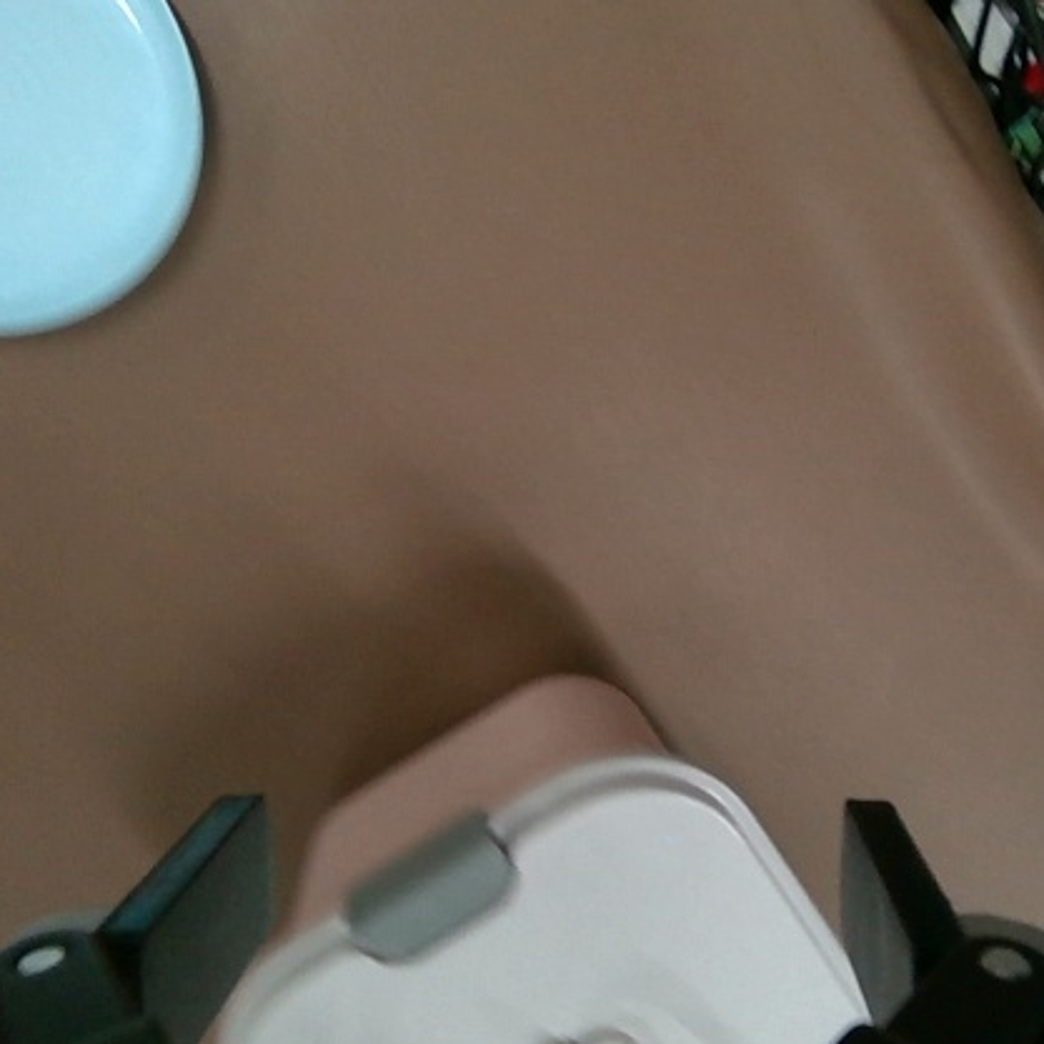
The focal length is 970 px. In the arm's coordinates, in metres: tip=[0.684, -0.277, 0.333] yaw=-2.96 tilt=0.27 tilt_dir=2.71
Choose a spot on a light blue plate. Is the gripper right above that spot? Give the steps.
Light blue plate: pixel (3, 106)
Where the gripper would land: (444, 455)
Gap right in the image ≈ -0.173 m
Gap up in the image ≈ 0.162 m
Image right, in the arm's axes = (cos(yaw), sin(yaw)) = (cos(-2.96), sin(-2.96)) = (-0.984, -0.181)
Image up, in the arm's axes = (-sin(yaw), cos(yaw)) = (0.181, -0.984)
Move = gap right × image right + gap up × image up = -0.173 × (-0.984, -0.181) + 0.162 × (0.181, -0.984) = (0.200, -0.128) m
Target = tip + move = (0.684, -0.277) + (0.200, -0.128) = (0.884, -0.405) m
Distance to move = √(0.200² + (-0.128)²) = 0.237 m
Lined up (within 0.02 m)? 0.237 ≥ 0.02, so no
